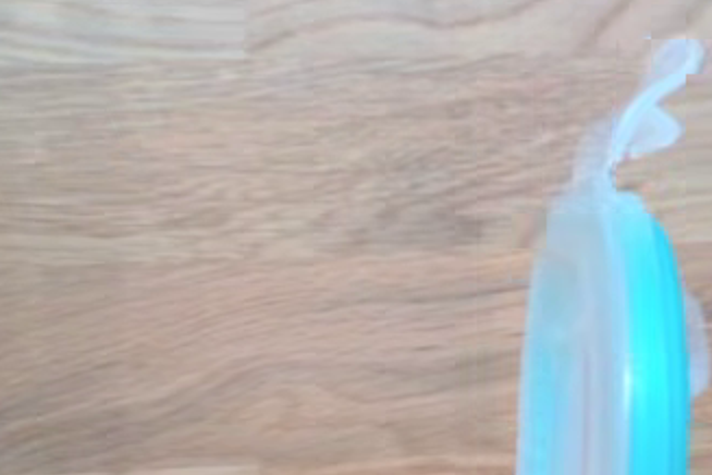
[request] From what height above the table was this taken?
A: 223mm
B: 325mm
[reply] B
